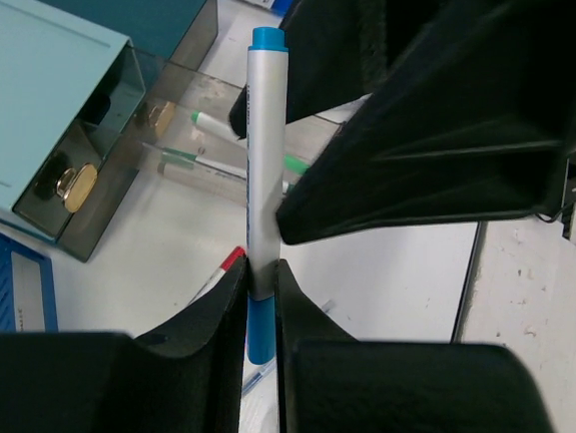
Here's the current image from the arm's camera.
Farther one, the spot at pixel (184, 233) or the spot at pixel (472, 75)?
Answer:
The spot at pixel (184, 233).
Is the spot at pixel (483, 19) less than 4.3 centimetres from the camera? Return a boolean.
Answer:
False
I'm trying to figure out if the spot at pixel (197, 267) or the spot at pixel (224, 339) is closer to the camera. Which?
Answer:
The spot at pixel (224, 339).
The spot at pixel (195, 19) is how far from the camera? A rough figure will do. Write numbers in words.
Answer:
Forty-two centimetres.
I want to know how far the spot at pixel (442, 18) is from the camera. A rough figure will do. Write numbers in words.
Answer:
Nine centimetres.
